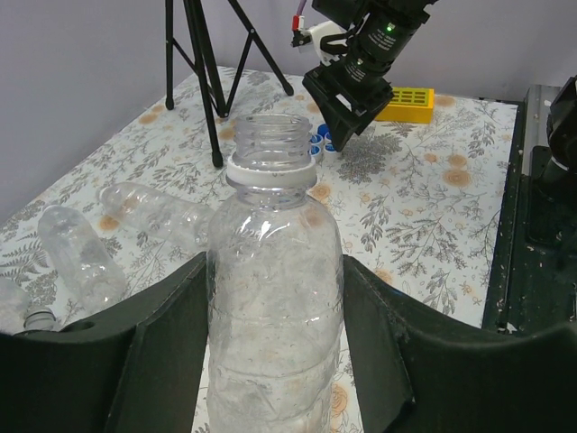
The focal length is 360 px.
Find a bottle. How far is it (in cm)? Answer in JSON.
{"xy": [275, 254], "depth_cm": 12.0}
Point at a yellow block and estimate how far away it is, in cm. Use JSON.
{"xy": [411, 105], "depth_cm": 61.0}
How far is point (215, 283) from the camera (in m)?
0.129
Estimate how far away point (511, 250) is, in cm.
43.5
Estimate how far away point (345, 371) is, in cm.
35.9
